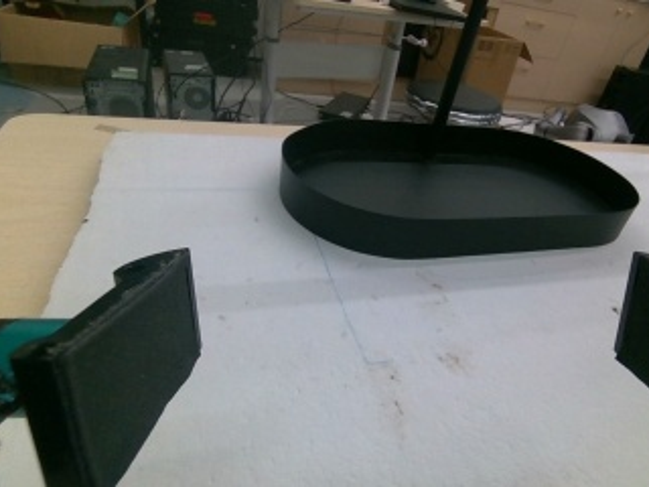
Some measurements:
What is the true 3D distance from the surface at (x=437, y=455) to the surface at (x=497, y=445) (centimetres)? Round it.

3

The surface at (x=497, y=74) to the surface at (x=579, y=291), how far (centimetres)? Round it.

223

Compute the depth of the surface at (x=497, y=445) in camera coordinates. [centimetres] Round it.

18

Depth to the surface at (x=234, y=414), please. [centimetres] Round it.

18

From this vantage point, how far off is the surface at (x=39, y=84) (centimetres)? Round it.

227

I want to know how far the surface at (x=579, y=291) is from the camera. [centimetres] Round it.

27

how about the surface at (x=497, y=74), is it farther than 100cm from the camera
Return a boolean.

True

